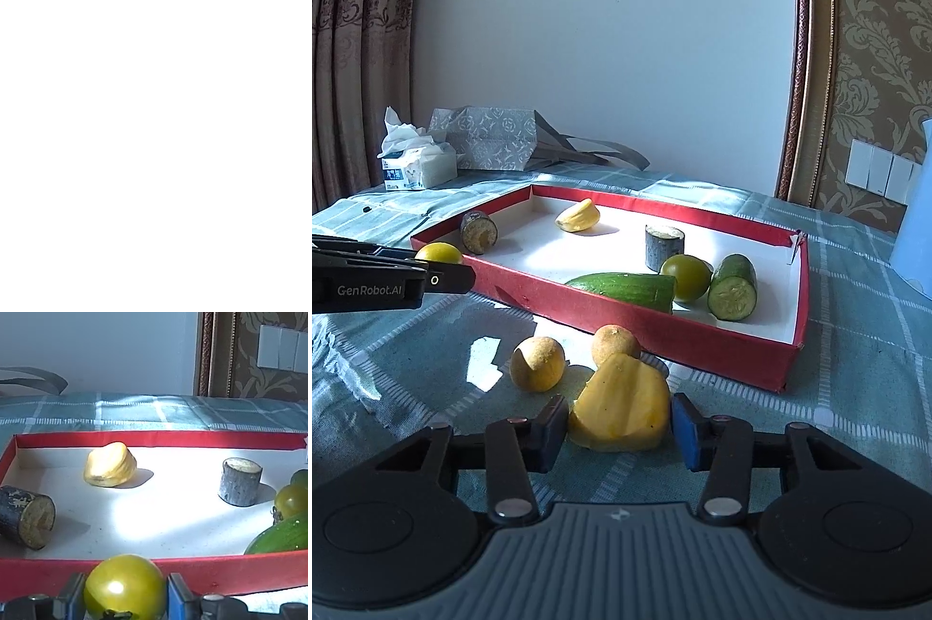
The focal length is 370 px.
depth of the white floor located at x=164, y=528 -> The white floor located at x=164, y=528 is at a depth of 10.4 inches.
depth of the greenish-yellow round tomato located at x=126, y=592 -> The greenish-yellow round tomato located at x=126, y=592 is at a depth of 4.9 inches.
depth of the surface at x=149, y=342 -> The surface at x=149, y=342 is at a depth of 29.2 inches.
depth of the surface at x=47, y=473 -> The surface at x=47, y=473 is at a depth of 12.8 inches.
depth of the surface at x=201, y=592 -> The surface at x=201, y=592 is at a depth of 7.8 inches.
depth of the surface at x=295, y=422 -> The surface at x=295, y=422 is at a depth of 22.0 inches.
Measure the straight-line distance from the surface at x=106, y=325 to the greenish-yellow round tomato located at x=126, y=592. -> Measured in 3D, the distance from the surface at x=106, y=325 to the greenish-yellow round tomato located at x=126, y=592 is 27.1 inches.
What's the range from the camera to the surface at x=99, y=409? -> The surface at x=99, y=409 has a depth from the camera of 21.2 inches.
